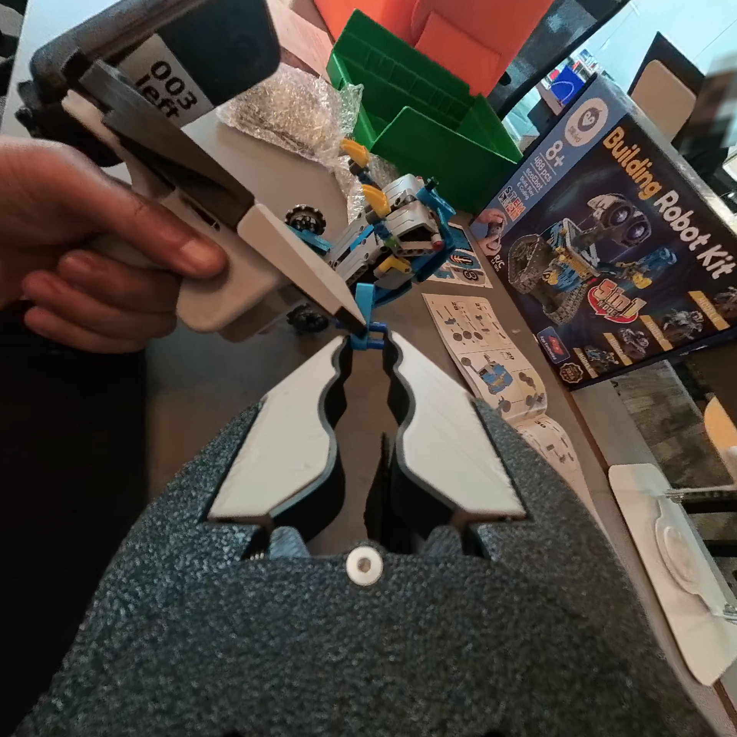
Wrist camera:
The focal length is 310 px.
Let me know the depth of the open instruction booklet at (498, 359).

Approximately 388 mm.

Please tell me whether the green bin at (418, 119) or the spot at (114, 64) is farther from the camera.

The green bin at (418, 119).

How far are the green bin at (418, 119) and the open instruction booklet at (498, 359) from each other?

Approximately 307 mm.

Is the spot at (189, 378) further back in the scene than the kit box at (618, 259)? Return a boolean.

False

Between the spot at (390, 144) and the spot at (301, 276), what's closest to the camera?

The spot at (301, 276).

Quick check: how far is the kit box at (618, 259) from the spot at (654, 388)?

Approximately 3035 mm.

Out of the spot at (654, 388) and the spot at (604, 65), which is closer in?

The spot at (654, 388).

